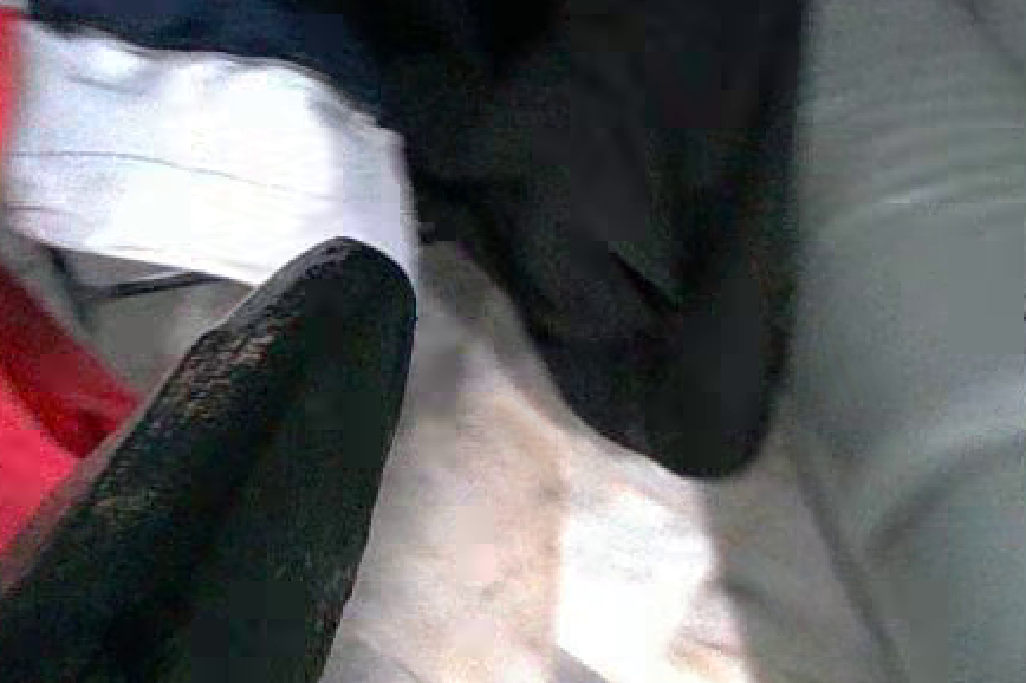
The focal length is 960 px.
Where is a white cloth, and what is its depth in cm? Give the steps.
Position in the image: (216, 164)
Edge pixels: (13, 133), (410, 196)
Size in the image = √((410 - 13)² + (196 - 133)²) = 402 px
Real size ≈ 16.6 cm
Depth = focal length × real size / size in the image = 960 × 16.6 / 402 = 39.6 cm
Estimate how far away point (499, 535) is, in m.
0.877
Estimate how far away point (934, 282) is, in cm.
53.7
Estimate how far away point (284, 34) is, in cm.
36.1
